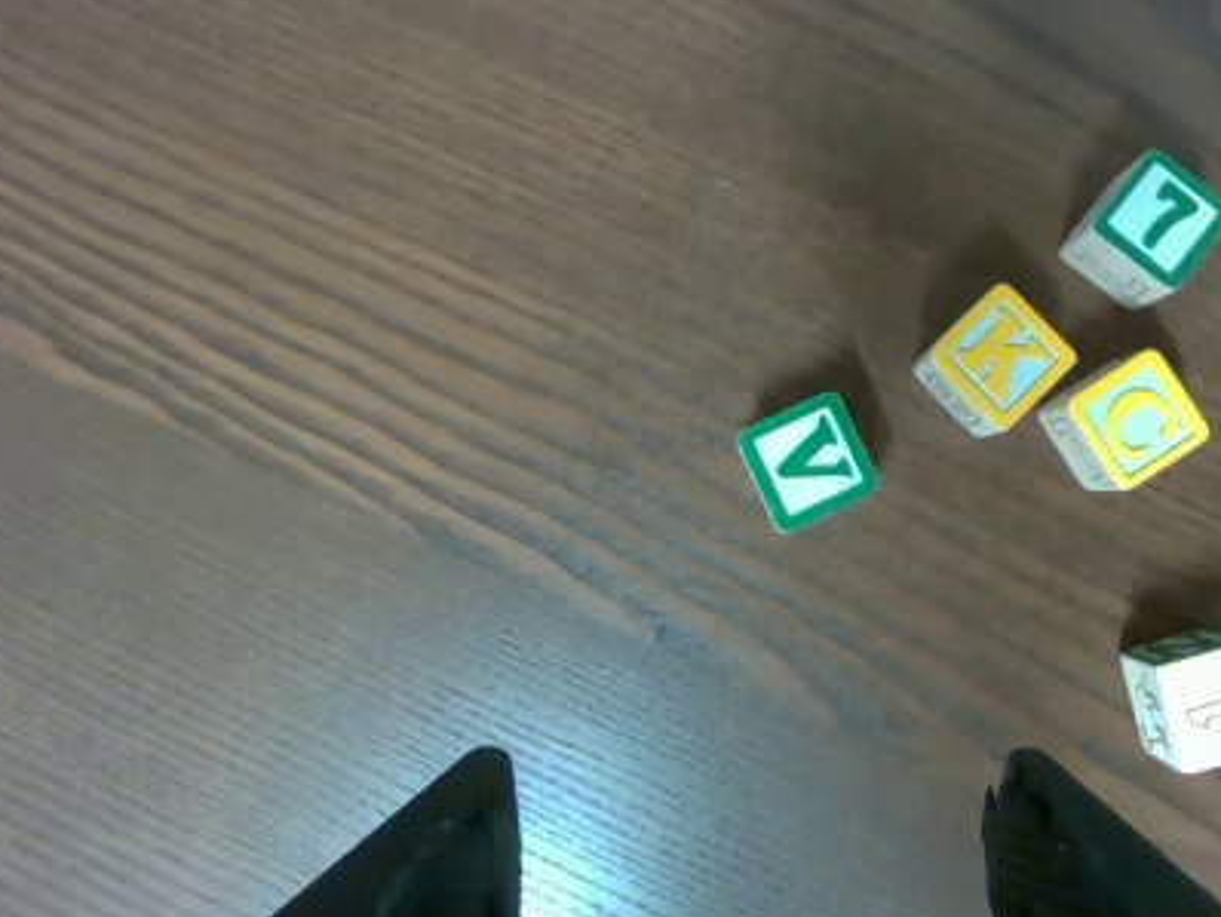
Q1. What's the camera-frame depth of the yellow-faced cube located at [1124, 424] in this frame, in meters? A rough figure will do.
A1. 0.27 meters

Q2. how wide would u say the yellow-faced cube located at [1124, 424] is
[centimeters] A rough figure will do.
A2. 4 centimeters

